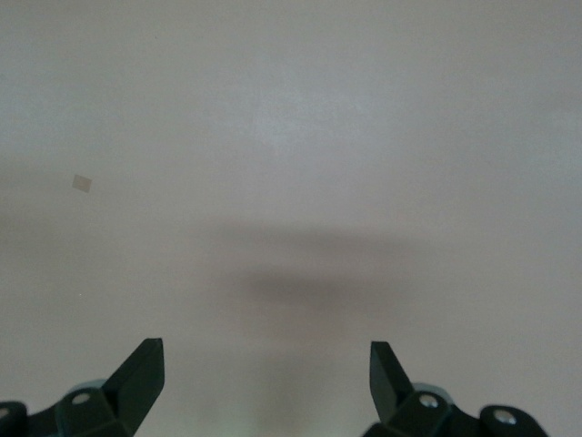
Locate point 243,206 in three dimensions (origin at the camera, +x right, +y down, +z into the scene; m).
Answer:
(-0.082, -0.022, 0.576)

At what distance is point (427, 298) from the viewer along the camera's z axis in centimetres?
59.0

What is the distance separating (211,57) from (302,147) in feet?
0.643

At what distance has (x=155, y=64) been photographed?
21.46 inches

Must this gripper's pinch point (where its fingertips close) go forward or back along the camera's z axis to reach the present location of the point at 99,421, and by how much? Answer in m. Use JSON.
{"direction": "back", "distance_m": 0.066}

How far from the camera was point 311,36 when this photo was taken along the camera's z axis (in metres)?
0.531

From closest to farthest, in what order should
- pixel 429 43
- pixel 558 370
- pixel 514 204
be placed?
pixel 429 43 → pixel 514 204 → pixel 558 370

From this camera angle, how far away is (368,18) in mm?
525

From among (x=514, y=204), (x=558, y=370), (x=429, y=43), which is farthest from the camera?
(x=558, y=370)

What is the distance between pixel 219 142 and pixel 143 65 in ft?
0.549

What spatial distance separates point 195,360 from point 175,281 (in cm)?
14.7

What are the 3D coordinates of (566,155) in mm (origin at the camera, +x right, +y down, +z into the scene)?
(428, -101, 547)

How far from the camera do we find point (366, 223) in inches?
22.60

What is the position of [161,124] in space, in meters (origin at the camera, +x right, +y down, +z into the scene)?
(-0.211, -0.153, 0.560)

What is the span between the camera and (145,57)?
21.43 inches

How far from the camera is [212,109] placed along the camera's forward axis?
21.78 inches

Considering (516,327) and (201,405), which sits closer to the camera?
(516,327)

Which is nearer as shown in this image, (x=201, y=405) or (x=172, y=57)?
(x=172, y=57)

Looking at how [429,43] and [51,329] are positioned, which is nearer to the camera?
[429,43]

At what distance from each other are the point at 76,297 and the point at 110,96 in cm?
34.7

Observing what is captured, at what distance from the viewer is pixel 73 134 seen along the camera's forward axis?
22.32 inches

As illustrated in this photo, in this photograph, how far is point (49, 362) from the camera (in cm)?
63.2

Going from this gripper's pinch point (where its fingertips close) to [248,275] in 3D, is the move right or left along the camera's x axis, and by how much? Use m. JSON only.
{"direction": "left", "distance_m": 0.064}

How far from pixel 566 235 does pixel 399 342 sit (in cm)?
32.2

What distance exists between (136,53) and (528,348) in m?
0.808

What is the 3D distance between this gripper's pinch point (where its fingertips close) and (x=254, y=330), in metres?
0.469

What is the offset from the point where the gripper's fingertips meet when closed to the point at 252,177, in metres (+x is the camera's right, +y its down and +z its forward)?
(-0.055, -0.127, 0.404)
